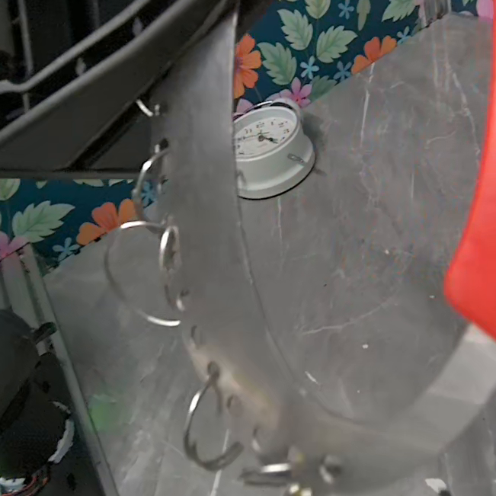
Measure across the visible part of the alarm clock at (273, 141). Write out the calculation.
Real size ≈ 12.4 cm
Endpoints: (270, 100), (278, 195)
Size in pixels = sqrt((278 - 270)^2 + (195 - 100)^2) = 95 px
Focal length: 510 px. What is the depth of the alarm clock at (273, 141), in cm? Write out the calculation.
Depth = focal length * real size / size in pixels = 510 * 12.4 / 95 = 66.6 cm
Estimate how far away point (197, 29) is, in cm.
10.4
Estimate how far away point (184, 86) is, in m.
0.107
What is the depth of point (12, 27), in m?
0.120
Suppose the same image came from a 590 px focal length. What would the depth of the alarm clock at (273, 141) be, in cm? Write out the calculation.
Depth = focal length * real size / size in pixels = 590 * 12.4 / 95 = 77.0 cm
